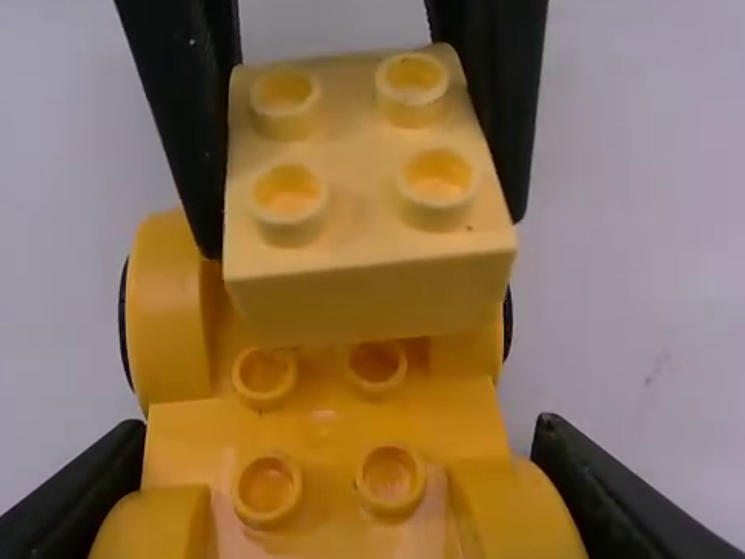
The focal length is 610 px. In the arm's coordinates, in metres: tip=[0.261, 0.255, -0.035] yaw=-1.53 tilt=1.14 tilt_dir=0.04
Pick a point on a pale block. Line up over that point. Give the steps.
Pale block: at (358, 194)
Going straight down, the gripper lands at: (341, 452)
Offset right in the image ≈ 0.003 m
Offset up in the image ≈ 0.015 m
Image right, in the arm's axes = (cos(yaw), sin(yaw)) = (cos(-1.53), sin(-1.53)) = (0.041, -0.999)
Image up, in the arm's axes = (-sin(yaw), cos(yaw)) = (0.999, 0.041)
Move = offset right × image right + offset up × image up = 0.003 × (0.041, -0.999) + 0.015 × (0.999, 0.041) = (0.015, -0.002) m
Target = tip + move = (0.261, 0.255) + (0.015, -0.002) = (0.276, 0.253) m
Distance to move = √(0.015² + (-0.002)²) = 0.015 m
Lined up already (within 0.02 m)? 0.015 < 0.02, so yes
